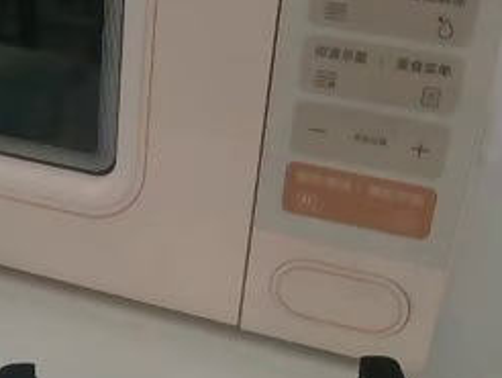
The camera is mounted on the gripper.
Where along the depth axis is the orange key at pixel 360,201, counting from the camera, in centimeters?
Approx. 31.7 centimeters.

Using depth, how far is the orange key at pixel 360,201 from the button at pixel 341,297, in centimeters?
Approx. 4.5 centimeters.

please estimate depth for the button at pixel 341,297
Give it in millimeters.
Approx. 334 millimeters.

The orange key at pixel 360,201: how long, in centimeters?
Approx. 5.8 centimeters.

